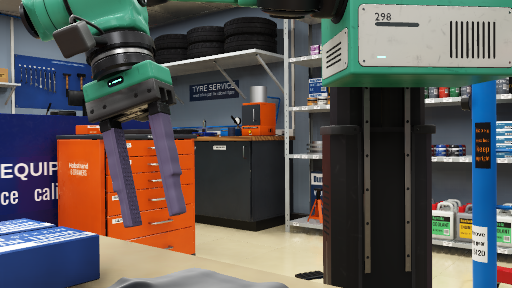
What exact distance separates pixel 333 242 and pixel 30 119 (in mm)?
2181

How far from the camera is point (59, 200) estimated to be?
2.566 metres

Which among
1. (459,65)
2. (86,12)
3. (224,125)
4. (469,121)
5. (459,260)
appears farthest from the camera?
(224,125)

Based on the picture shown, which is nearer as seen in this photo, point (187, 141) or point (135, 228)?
point (135, 228)

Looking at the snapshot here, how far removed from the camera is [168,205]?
42.9cm

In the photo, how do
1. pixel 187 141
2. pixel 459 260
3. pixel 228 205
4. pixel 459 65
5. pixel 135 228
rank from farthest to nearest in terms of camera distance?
1. pixel 228 205
2. pixel 459 260
3. pixel 187 141
4. pixel 135 228
5. pixel 459 65

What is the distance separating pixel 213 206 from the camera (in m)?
4.424

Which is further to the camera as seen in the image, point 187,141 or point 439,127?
point 439,127

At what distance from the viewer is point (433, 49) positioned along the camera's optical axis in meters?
0.632

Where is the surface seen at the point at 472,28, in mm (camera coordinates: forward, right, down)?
(638, 302, -161)

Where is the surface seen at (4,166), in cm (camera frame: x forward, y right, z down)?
(238.8, -131.4, 11.8)

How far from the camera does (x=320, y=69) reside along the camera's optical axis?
4463 millimetres

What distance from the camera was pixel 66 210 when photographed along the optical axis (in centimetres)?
251.7

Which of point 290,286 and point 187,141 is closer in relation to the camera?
point 290,286

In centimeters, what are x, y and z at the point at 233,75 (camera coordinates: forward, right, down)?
(516.6, -25.4, -77.4)

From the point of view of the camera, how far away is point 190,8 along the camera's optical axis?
16.999ft

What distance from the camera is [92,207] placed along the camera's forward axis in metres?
2.356

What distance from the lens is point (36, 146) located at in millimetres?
2520

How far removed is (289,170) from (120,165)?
419.1 centimetres

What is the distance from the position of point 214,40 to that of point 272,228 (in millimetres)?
1995

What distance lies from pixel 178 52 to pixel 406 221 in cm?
451.9

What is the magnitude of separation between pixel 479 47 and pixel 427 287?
0.439 m

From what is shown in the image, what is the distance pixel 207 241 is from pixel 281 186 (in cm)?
101.8
